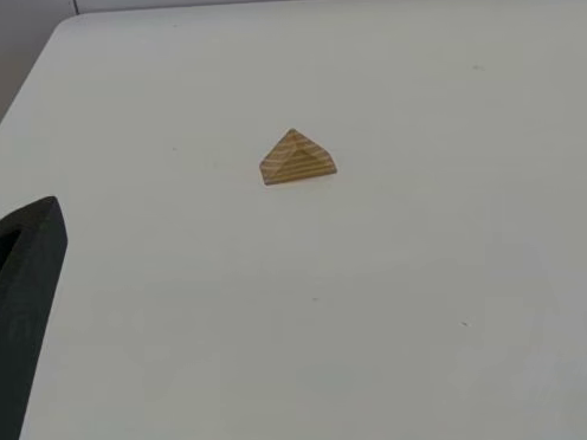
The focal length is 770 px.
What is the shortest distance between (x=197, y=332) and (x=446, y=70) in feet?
1.042

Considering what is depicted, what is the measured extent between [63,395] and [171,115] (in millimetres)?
261

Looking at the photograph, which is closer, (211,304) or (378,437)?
(378,437)

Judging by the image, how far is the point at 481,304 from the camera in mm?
405

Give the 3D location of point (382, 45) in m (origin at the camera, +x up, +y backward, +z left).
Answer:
(0.145, -0.641, -0.074)

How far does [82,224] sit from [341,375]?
20.3 centimetres

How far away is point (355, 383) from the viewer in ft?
1.210

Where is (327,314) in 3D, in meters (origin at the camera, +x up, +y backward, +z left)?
(-0.051, -0.406, -0.018)

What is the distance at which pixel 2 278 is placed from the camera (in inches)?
3.89

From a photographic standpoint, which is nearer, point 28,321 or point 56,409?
point 28,321

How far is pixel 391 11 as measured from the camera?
2.277 ft

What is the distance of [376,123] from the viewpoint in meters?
0.550

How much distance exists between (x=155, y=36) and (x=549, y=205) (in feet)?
1.265

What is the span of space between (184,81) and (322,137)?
5.54 inches

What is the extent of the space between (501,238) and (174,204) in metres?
0.203

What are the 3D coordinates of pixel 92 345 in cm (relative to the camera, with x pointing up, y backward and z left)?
(-6.6, -39.8, 10.5)

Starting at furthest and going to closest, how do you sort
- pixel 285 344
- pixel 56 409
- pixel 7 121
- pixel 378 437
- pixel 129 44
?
pixel 129 44 → pixel 7 121 → pixel 285 344 → pixel 56 409 → pixel 378 437

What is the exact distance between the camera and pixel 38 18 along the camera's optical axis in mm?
745

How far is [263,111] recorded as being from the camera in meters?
0.571

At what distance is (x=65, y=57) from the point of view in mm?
660

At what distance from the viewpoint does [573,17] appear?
26.12 inches

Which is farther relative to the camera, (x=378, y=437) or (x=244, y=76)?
(x=244, y=76)

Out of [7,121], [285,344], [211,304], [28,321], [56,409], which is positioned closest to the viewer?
[28,321]
